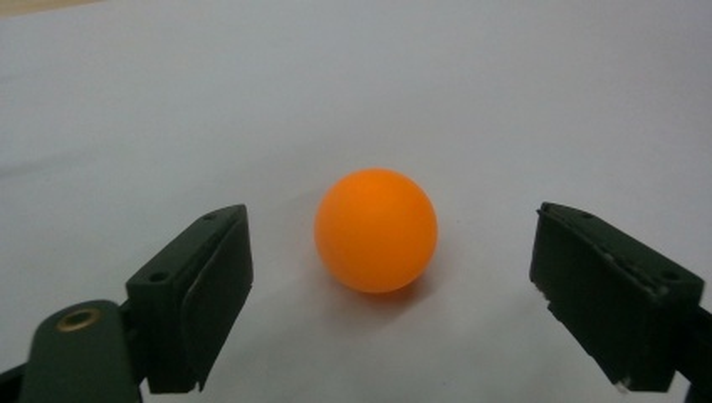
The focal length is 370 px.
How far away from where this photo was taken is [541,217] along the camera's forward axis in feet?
0.29

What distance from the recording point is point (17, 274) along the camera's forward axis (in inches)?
4.85

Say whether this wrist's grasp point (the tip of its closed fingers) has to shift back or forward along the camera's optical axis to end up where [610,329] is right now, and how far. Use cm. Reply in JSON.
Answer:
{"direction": "back", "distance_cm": 4.4}

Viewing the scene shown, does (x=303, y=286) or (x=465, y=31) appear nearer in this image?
(x=303, y=286)

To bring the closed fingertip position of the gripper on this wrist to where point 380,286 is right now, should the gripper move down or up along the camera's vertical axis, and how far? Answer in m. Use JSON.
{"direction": "down", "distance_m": 0.018}

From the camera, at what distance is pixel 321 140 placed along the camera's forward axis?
0.552 ft

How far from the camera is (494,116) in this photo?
186 mm

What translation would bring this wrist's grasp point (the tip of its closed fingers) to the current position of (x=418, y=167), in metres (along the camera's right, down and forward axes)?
(0.018, -0.023, 0.050)

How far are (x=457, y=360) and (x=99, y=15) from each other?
25.7 centimetres

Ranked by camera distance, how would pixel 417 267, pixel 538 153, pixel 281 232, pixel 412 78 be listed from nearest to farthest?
pixel 417 267 → pixel 281 232 → pixel 538 153 → pixel 412 78

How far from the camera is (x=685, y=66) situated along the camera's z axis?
22.6 centimetres

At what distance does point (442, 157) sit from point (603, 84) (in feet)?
0.40

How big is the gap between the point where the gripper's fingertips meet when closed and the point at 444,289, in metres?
0.04

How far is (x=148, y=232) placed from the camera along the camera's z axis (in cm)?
13.5

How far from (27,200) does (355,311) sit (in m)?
0.13

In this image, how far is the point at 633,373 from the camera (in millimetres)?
65

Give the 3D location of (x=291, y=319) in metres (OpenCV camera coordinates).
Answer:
(-0.022, 0.039, 0.121)

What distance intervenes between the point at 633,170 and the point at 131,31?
27.2 cm

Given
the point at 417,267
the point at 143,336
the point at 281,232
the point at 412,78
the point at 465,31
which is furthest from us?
the point at 465,31

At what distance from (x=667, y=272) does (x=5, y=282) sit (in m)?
0.18

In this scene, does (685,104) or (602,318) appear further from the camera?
(685,104)

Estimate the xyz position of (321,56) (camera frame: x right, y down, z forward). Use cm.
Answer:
(-1.9, -8.2, 20.4)

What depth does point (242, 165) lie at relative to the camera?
0.514ft

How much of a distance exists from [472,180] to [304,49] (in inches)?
4.73

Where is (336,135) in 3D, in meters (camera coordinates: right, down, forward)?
(-0.009, -0.031, 0.171)

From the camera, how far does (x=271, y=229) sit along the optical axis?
140 mm

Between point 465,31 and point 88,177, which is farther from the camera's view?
point 465,31
